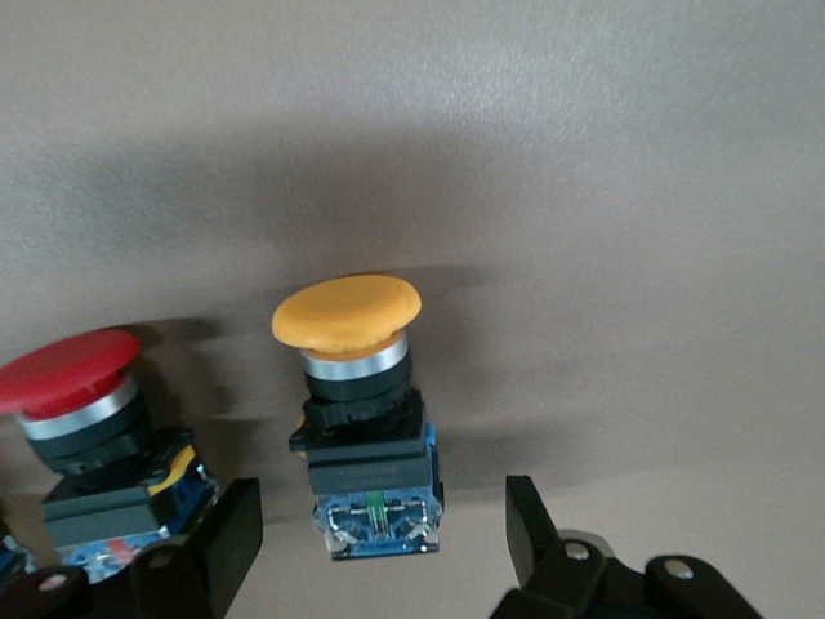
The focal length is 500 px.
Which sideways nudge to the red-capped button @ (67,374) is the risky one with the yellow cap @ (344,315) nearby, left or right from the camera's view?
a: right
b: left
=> a
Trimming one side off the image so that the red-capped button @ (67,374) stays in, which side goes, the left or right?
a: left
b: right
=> b
